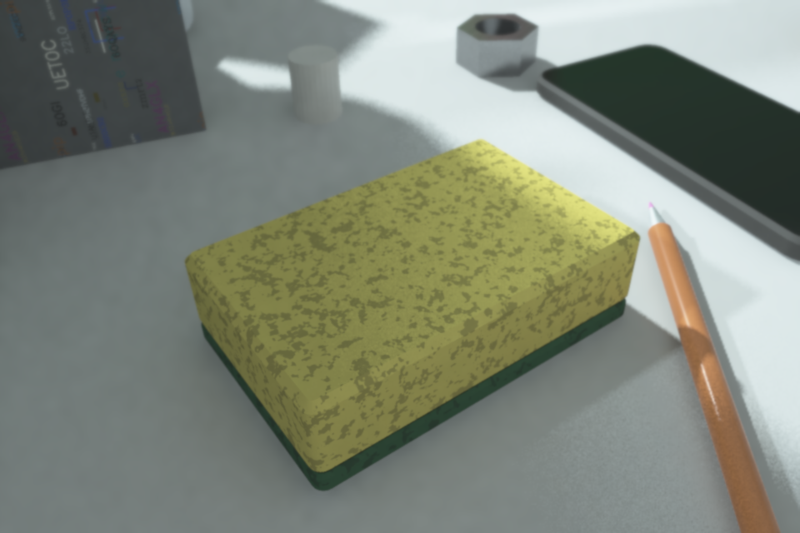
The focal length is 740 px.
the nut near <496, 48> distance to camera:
324 millimetres
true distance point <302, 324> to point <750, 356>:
118 millimetres
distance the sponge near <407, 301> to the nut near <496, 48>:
188 millimetres
